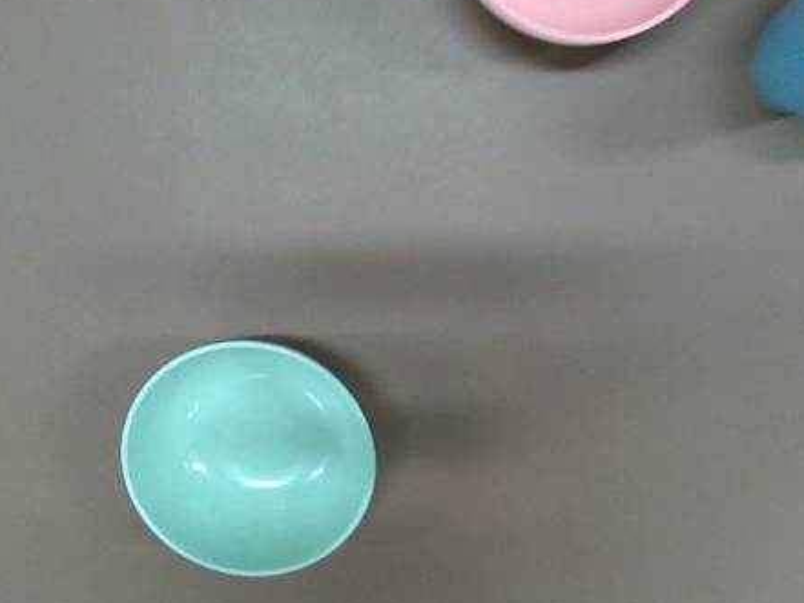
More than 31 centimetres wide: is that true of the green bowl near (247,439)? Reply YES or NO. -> NO
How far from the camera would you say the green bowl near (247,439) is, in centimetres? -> Approximately 41.9 centimetres.
